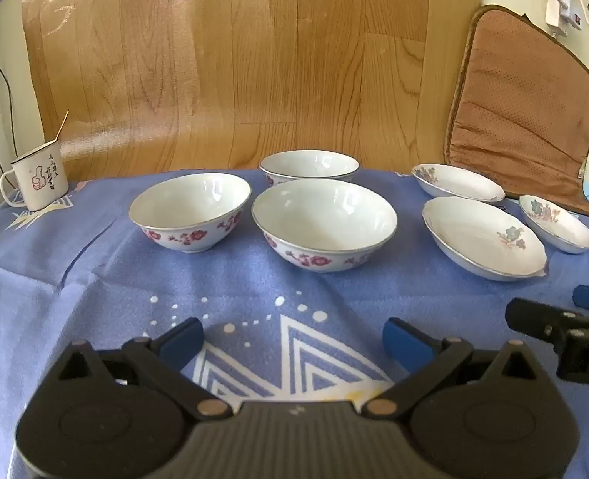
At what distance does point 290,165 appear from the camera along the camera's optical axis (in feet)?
0.922

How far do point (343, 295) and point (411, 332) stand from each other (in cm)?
6.1

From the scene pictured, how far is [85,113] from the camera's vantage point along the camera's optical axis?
0.358 metres

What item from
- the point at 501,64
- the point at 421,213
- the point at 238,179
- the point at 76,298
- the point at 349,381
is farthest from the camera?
the point at 501,64

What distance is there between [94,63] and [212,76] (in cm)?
21.4

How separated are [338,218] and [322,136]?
0.704 feet

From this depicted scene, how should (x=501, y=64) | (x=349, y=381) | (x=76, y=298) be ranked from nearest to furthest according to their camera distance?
(x=349, y=381) → (x=76, y=298) → (x=501, y=64)

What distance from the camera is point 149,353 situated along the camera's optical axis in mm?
79

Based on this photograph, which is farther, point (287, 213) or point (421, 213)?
point (421, 213)

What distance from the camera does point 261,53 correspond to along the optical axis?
0.325 meters

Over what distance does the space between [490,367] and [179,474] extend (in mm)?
83

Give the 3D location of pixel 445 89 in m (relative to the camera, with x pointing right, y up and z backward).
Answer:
(0.216, 0.221, -0.336)

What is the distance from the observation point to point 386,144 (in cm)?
37.8

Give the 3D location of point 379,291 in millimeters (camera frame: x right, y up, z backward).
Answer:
(52, -31, -169)

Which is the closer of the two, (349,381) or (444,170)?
(349,381)

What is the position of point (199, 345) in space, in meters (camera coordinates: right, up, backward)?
(-0.047, -0.052, -0.131)

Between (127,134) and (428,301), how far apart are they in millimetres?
457

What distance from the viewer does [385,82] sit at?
0.342m

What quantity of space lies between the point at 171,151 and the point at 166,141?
0.022m

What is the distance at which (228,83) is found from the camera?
35.0 centimetres

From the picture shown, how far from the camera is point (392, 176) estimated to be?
0.327 meters

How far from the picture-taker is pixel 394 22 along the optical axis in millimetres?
286

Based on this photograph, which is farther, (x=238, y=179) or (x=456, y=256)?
(x=238, y=179)
